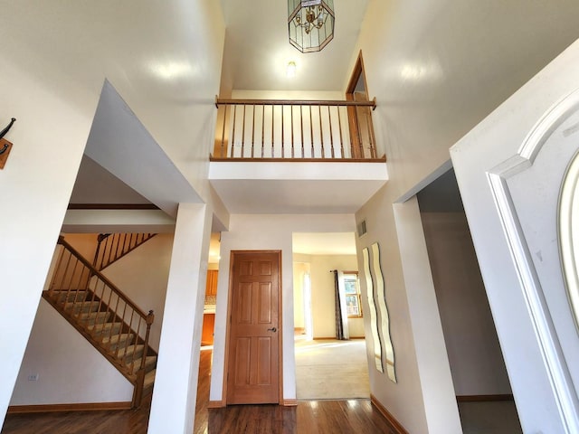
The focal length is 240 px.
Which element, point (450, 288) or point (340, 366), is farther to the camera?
point (340, 366)

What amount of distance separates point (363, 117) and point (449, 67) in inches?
102

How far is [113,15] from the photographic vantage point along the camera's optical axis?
3.70 feet

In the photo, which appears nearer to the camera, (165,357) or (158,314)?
(165,357)

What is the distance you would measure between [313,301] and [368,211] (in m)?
5.71

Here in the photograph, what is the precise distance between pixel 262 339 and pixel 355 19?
5.16m

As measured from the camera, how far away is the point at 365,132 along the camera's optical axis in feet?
13.4

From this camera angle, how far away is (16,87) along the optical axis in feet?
2.34

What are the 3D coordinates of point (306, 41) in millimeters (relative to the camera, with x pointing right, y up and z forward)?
(236, 2478, 3330)

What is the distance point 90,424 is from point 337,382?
347 cm

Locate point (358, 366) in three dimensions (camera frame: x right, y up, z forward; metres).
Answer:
(1.44, -3.11, 4.91)

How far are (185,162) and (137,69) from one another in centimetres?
80

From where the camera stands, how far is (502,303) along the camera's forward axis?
2.78 ft

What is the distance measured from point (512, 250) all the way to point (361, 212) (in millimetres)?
2920

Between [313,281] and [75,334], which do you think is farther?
[313,281]

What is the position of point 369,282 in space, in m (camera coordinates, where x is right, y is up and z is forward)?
(1.09, -0.89, 3.21)

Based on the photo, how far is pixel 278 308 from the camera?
3.61 metres

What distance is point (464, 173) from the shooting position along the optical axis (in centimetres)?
103

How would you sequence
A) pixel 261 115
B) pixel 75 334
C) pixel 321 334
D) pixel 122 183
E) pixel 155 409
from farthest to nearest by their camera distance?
pixel 321 334 → pixel 261 115 → pixel 75 334 → pixel 122 183 → pixel 155 409

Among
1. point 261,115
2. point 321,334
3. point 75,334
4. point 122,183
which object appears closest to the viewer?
point 122,183

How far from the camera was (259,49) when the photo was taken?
4207 millimetres

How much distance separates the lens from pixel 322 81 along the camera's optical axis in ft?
16.0

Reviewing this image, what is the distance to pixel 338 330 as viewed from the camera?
7.91 meters
